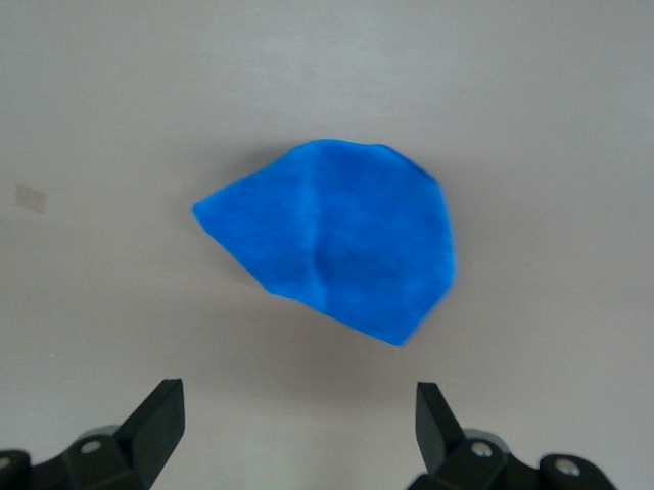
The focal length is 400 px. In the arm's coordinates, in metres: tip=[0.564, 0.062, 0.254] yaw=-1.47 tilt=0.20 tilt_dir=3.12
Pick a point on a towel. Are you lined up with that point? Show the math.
Towel: at (337, 241)
Where the gripper would land: (321, 229)
Offset right in the image ≈ 0.016 m
Offset up in the image ≈ -0.014 m
Image right, in the arm's axes = (cos(yaw), sin(yaw)) = (cos(-1.47), sin(-1.47)) = (0.101, -0.995)
Image up, in the arm's axes = (-sin(yaw), cos(yaw)) = (0.995, 0.101)
Move = offset right × image right + offset up × image up = 0.016 × (0.101, -0.995) + (-0.014) × (0.995, 0.101) = (-0.012, -0.017) m
Target = tip + move = (0.564, 0.062) + (-0.012, -0.017) = (0.552, 0.045) m
Length of the move = √((-0.012)² + (-0.017)²) = 0.021 m
Lined up (within 0.02 m)? 0.021 ≥ 0.02, so no
